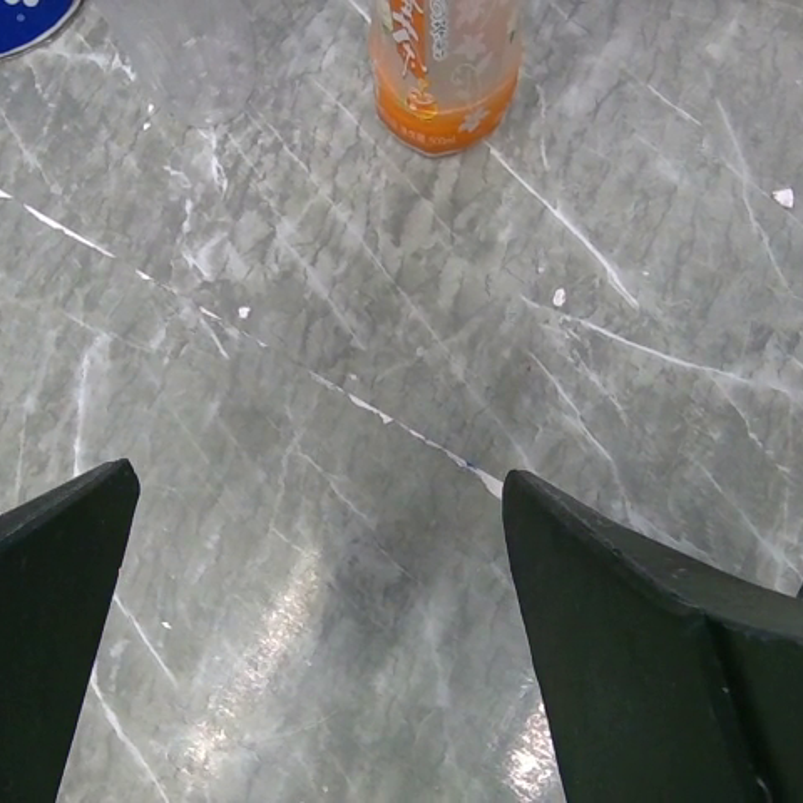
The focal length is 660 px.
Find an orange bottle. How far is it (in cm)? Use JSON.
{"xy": [447, 57], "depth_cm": 24.7}
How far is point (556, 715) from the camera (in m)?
0.11
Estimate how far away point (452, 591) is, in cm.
26.4
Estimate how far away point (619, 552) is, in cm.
9.4
